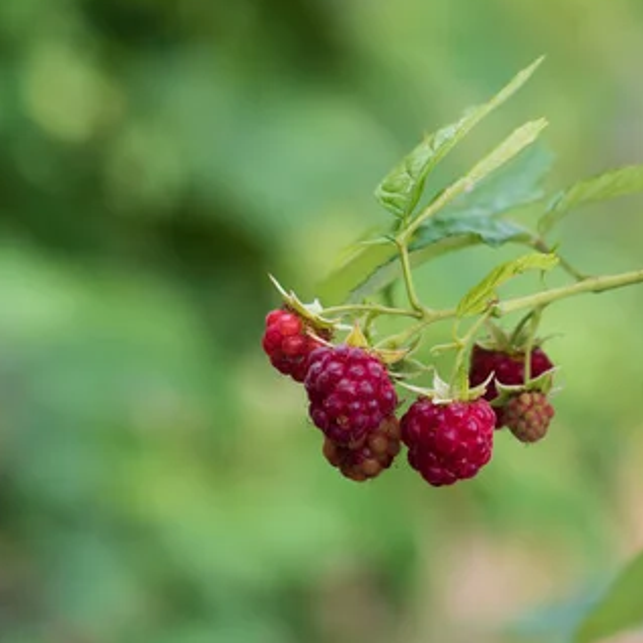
Operator: Any idea how wide the ripe red raspberry located at column 347, row 394 is in cm?
Robot: 1.8
Operator: Guess how far the thin green stem located at column 635, row 278 is from the lens. [cm]
Robot: 37.9
Operator: What would the cluster of raspberries located at column 422, row 424 measure tip to tip in cm?
Robot: 5.2
Operator: Tell me how far into the scene the ripe red raspberry located at column 347, row 394 sits, measured from the camera. [cm]
Robot: 37.7
